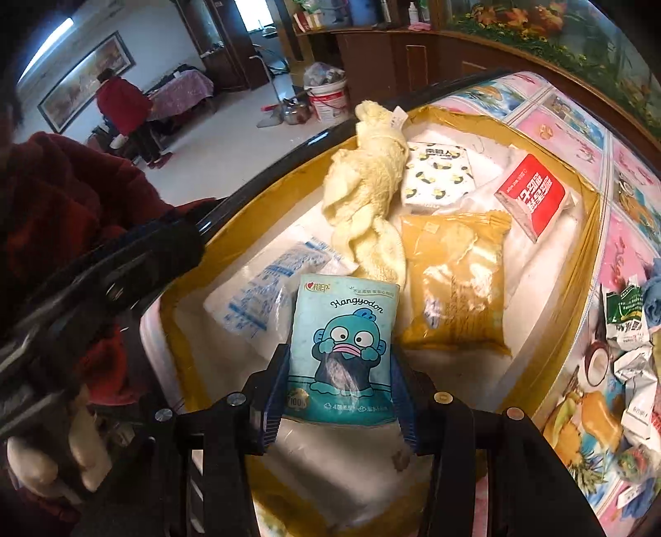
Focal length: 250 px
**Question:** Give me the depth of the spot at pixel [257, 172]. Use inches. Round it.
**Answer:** roughly 59 in

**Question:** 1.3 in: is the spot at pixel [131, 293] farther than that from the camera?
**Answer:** yes

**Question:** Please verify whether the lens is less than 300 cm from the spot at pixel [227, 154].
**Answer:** yes

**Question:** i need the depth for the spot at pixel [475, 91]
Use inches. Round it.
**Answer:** roughly 10 in

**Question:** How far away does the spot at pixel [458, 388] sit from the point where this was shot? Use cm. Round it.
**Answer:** roughly 12 cm

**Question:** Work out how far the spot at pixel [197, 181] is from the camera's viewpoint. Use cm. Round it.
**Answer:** roughly 167 cm

